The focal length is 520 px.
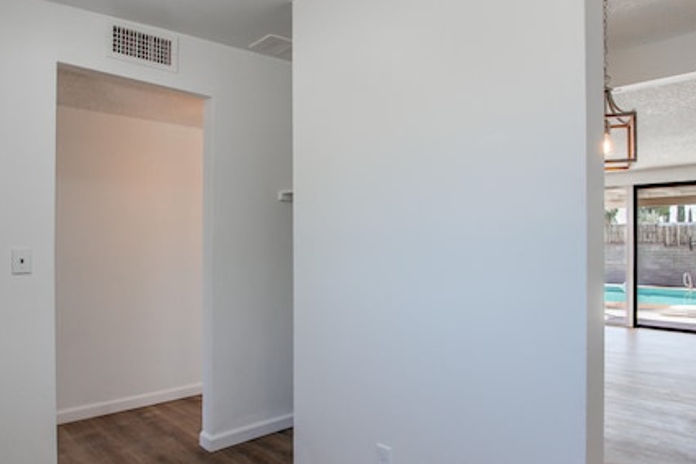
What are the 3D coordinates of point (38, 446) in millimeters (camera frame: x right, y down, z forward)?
(-1541, 1086, 2796)

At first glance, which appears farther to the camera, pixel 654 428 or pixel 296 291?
pixel 654 428

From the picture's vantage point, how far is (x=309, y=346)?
2642 mm

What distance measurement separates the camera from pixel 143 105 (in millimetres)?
4092

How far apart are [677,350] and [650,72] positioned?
4630 millimetres

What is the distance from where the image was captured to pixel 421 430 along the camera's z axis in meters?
2.04

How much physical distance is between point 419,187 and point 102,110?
316 cm

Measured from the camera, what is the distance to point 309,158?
8.76ft

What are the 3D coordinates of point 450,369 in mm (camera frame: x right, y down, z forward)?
(393, 523, 1931)

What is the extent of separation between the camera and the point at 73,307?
4135mm

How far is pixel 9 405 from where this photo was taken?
273 cm

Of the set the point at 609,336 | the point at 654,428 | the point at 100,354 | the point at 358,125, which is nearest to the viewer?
the point at 358,125

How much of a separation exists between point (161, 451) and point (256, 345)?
84 centimetres

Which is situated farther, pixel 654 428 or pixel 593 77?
pixel 654 428

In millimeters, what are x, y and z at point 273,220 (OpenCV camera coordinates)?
(-495, -77, 3634)

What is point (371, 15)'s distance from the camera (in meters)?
2.32

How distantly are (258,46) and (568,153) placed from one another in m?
2.44

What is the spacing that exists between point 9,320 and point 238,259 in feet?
4.00

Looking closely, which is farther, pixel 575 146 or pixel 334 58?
pixel 334 58

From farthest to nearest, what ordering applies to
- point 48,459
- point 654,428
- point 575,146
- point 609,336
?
point 609,336, point 654,428, point 48,459, point 575,146

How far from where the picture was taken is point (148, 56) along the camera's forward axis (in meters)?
3.16

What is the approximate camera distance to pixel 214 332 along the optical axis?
3.34 meters

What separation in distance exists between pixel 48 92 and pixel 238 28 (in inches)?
41.5
